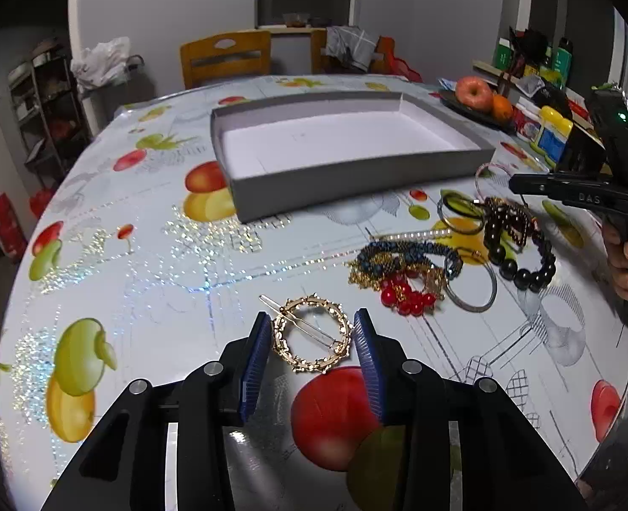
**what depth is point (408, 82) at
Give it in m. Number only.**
0.591

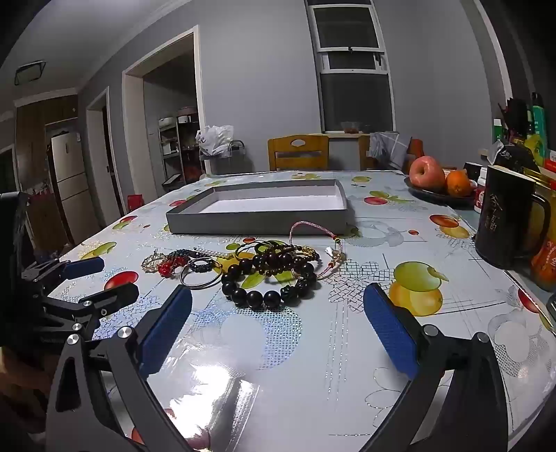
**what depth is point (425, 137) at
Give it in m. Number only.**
1.120

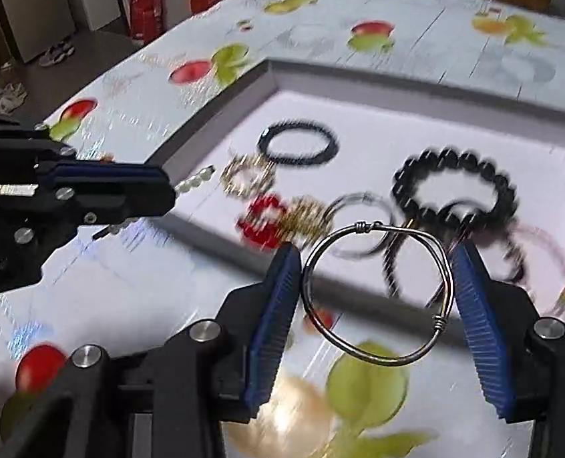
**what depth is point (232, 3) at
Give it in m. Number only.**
0.593

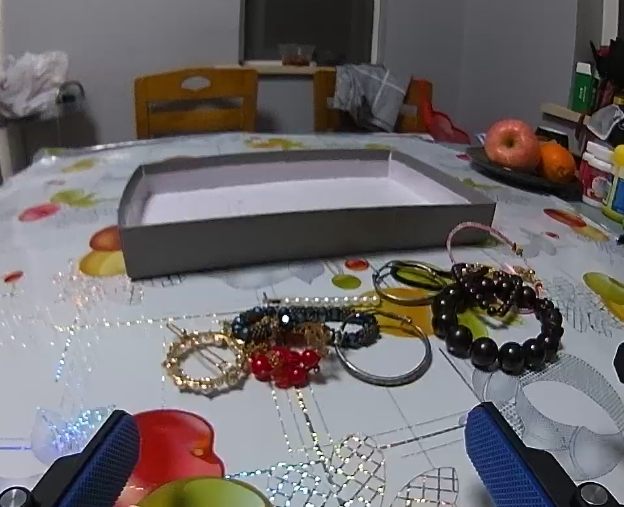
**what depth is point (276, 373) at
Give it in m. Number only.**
0.170

